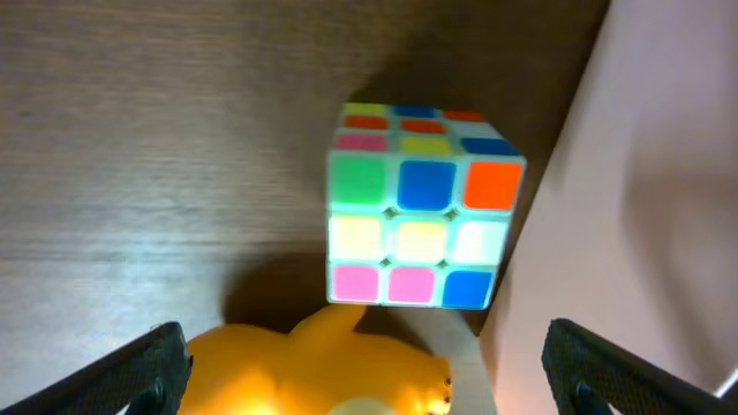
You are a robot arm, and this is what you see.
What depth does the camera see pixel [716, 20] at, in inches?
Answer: 3.9 inches from the camera.
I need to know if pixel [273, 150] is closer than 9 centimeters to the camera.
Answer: No
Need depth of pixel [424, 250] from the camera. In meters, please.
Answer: Its depth is about 0.121 meters.
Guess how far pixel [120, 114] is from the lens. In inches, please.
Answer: I'd estimate 6.2 inches.
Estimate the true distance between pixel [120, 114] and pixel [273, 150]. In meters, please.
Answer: Estimated: 0.066 meters.
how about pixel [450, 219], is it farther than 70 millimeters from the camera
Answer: Yes
